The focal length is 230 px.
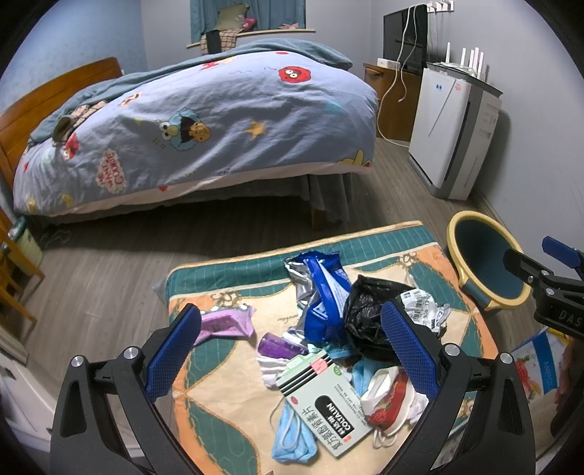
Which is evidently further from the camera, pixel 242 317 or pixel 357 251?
pixel 357 251

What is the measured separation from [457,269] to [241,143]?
0.530 metres

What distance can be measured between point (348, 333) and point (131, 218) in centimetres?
101.7

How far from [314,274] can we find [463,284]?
0.896 feet

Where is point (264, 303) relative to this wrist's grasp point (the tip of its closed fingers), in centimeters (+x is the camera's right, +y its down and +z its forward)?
(-4.2, 5.9, 20.3)

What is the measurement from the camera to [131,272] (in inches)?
25.28

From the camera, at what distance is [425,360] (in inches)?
2.45

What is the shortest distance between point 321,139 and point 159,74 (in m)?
0.740

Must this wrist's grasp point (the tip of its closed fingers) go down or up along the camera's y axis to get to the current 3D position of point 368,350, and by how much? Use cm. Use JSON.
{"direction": "down", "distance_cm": 9.3}

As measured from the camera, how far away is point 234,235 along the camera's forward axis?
0.745 m

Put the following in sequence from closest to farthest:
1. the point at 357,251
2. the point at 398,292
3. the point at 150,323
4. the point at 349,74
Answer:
the point at 398,292
the point at 357,251
the point at 349,74
the point at 150,323

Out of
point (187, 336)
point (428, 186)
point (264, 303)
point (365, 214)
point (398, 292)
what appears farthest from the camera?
point (428, 186)

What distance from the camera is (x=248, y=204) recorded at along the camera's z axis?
2.791 ft

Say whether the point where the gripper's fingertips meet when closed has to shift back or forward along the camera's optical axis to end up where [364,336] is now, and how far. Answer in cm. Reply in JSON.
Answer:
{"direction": "forward", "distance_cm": 9.0}

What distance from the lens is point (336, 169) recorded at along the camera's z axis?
47.7cm

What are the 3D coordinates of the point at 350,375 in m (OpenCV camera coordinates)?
(0.074, 0.170, 0.243)

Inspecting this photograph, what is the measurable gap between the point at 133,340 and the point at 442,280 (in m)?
0.776

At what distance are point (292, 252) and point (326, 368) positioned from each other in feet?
0.681

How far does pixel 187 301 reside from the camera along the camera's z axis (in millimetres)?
331

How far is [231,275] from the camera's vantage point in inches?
13.88

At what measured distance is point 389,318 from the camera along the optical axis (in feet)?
0.324

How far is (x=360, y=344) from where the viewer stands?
0.232m

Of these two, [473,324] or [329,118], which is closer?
[473,324]

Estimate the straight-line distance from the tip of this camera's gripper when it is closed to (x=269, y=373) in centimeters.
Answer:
17.5

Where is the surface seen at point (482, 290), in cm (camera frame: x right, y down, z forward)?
(33.3, 8.6, 28.1)

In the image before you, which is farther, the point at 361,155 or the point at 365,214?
the point at 365,214

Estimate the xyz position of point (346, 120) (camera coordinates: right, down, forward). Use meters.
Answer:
(0.113, -0.254, 0.415)
